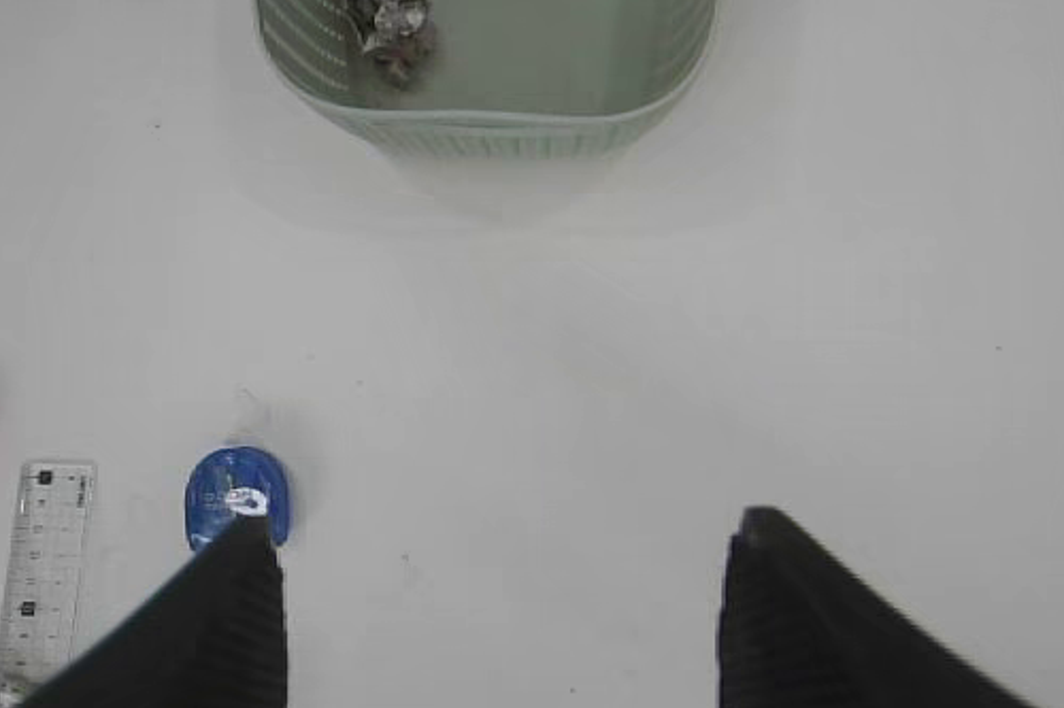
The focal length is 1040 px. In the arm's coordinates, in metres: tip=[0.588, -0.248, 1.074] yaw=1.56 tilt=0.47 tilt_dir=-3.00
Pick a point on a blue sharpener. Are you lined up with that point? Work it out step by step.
Blue sharpener: at (230, 496)
Spot straight below the gripper: (538, 411)
Offset right in the image ≈ -0.116 m
Offset up in the image ≈ -0.030 m
Image right, in the arm's axes = (cos(yaw), sin(yaw)) = (cos(1.56), sin(1.56)) = (0.011, 1.000)
Image up, in the arm's axes = (-sin(yaw), cos(yaw)) = (-1.000, 0.011)
Move = offset right × image right + offset up × image up = -0.116 × (0.011, 1.000) + (-0.030) × (-1.000, 0.011) = (0.029, -0.116) m
Target = tip + move = (0.588, -0.248) + (0.029, -0.116) = (0.617, -0.364) m
Distance to move = √(0.029² + (-0.116)²) = 0.120 m
Lined up (within 0.02 m)? 0.120 ≥ 0.02, so no
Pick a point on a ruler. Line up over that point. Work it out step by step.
Ruler: at (43, 568)
Spot straight below the gripper: (538, 411)
Offset right in the image ≈ -0.193 m
Offset up in the image ≈ -0.059 m
Image right, in the arm's axes = (cos(yaw), sin(yaw)) = (cos(1.56), sin(1.56)) = (0.011, 1.000)
Image up, in the arm's axes = (-sin(yaw), cos(yaw)) = (-1.000, 0.011)
Move = offset right × image right + offset up × image up = -0.193 × (0.011, 1.000) + (-0.059) × (-1.000, 0.011) = (0.057, -0.194) m
Target = tip + move = (0.588, -0.248) + (0.057, -0.194) = (0.645, -0.442) m
Distance to move = √(0.057² + (-0.194)²) = 0.202 m
Lined up before moving (within 0.02 m)? 0.202 ≥ 0.02, so no
